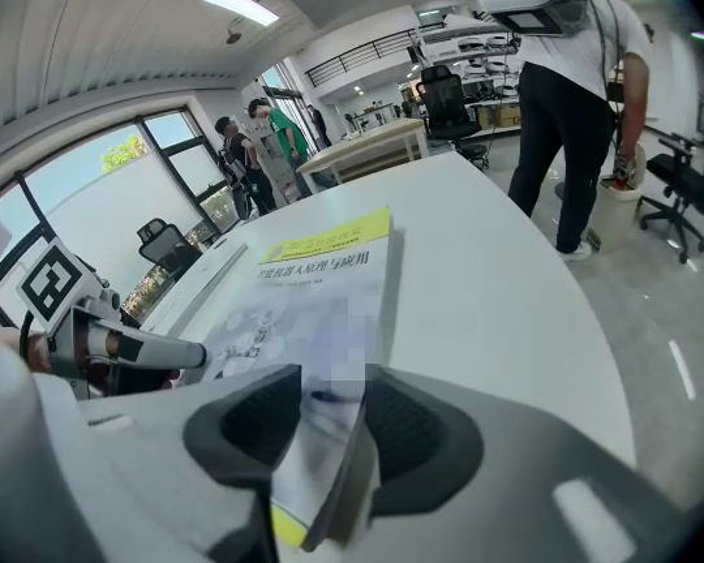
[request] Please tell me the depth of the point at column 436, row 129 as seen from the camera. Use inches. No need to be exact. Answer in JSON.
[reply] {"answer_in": 67}
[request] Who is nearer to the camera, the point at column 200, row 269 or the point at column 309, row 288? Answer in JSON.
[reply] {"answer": "point at column 309, row 288"}
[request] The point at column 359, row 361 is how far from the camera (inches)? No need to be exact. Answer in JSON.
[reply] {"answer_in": 4}
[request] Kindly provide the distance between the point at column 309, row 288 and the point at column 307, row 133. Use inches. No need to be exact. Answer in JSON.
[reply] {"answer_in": 273}
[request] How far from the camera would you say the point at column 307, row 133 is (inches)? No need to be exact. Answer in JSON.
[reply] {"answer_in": 202}
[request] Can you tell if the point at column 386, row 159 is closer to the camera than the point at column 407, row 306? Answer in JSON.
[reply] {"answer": false}
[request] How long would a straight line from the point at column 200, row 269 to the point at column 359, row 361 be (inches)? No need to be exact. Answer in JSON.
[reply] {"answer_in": 21}
